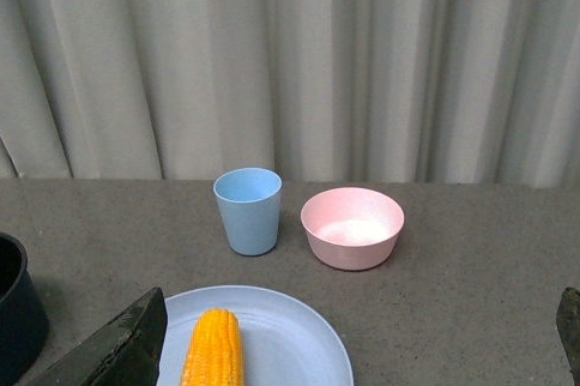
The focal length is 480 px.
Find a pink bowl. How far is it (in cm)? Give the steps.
Position in the image: (354, 223)
Edges: (304, 228), (400, 228)
Span in the image = 400 - 304 = 96 px
True span ≈ 11.4 cm
Depth = focal length × true span / span in the image = 480 × 11.4 / 96 = 57.0 cm
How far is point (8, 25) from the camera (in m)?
0.612
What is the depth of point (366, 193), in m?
0.611
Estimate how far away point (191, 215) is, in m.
0.642
